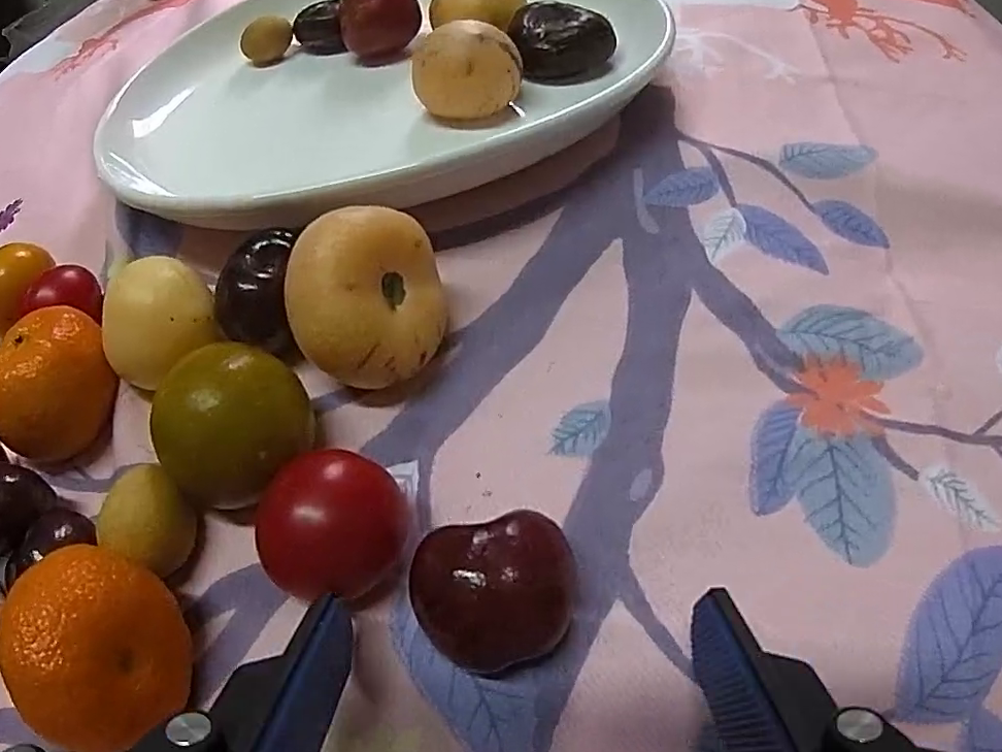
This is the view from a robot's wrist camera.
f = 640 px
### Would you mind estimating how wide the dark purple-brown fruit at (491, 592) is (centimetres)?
It's about 3.2 cm across.

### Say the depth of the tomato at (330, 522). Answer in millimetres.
Roughly 119 mm.

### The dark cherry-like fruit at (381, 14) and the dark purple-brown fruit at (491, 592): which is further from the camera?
That would be the dark cherry-like fruit.

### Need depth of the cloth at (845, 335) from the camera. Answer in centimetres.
It's about 16.0 cm away.

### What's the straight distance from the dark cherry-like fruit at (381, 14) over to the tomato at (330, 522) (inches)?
Roughly 9.4 in.

